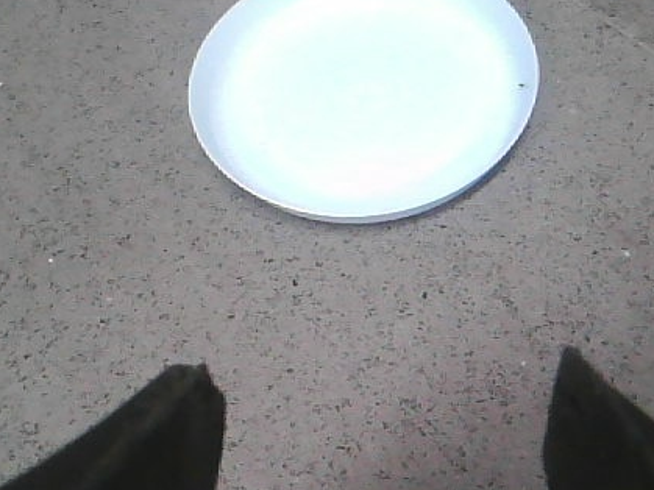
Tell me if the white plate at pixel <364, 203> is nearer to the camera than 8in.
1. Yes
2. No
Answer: 2. No
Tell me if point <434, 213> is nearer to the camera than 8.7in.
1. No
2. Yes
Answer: 1. No
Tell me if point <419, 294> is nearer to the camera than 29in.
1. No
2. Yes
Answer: 2. Yes
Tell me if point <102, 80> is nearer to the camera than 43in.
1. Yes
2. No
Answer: 1. Yes
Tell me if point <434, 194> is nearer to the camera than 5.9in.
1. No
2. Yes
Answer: 1. No
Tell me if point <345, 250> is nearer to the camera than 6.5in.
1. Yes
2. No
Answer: 2. No
